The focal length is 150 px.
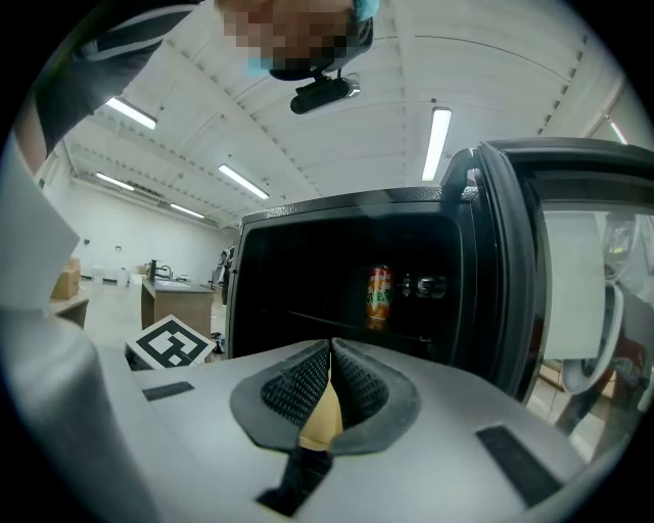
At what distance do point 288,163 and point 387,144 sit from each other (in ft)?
5.92

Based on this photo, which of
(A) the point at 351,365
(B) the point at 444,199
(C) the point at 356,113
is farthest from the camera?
(C) the point at 356,113

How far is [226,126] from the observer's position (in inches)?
67.79

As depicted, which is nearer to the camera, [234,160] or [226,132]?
[226,132]

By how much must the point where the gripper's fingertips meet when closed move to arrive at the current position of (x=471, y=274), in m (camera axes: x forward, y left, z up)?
(0.023, -0.153, 0.035)

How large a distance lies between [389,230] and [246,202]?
4705mm

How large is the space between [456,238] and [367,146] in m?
2.71

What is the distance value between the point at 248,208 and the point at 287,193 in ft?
4.94

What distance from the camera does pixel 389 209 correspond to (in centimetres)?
17.3

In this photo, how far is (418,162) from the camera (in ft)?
7.46

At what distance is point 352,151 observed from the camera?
231.4 cm

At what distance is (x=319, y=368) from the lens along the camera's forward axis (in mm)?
86

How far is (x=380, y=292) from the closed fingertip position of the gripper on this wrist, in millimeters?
253

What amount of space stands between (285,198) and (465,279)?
13.707 ft

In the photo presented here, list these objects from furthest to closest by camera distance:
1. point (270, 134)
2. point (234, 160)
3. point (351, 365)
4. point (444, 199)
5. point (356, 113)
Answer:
point (234, 160), point (270, 134), point (356, 113), point (444, 199), point (351, 365)

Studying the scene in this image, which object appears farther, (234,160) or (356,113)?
(234,160)

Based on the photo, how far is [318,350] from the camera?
8.7cm

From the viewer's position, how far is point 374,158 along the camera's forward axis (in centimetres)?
240.2

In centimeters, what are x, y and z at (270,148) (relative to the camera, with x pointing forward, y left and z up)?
(228.5, 105.8, 188.5)

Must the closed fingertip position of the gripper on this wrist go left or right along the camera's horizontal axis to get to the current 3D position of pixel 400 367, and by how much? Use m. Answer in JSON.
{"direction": "right", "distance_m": 0.040}

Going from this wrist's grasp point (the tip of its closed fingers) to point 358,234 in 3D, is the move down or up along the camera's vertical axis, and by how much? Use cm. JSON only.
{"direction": "up", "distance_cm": 8.8}

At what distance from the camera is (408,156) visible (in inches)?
86.63

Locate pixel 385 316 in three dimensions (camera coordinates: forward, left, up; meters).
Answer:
(0.322, -0.120, -0.130)

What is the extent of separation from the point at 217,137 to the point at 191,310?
108.46 inches

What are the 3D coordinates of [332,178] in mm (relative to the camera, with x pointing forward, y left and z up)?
(3017, -28, 1629)

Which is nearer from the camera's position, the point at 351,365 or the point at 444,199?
the point at 351,365

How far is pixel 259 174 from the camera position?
9.598ft
